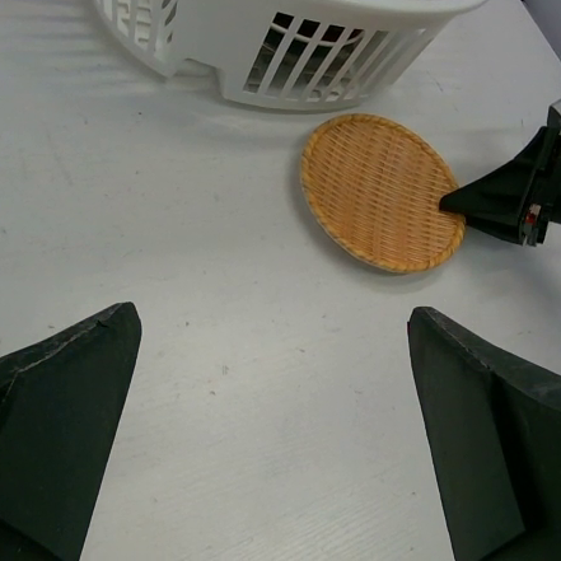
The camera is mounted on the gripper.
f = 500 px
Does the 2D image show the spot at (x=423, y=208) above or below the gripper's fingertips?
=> above
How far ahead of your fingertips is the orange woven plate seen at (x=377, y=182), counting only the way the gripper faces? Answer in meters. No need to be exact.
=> 0.30 m
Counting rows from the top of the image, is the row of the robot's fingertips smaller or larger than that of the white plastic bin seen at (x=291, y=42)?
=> larger
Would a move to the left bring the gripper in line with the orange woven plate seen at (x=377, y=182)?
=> no
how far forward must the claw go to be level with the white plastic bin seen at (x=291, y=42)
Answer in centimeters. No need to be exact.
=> 33 cm
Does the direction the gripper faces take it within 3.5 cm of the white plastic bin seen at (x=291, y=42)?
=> no
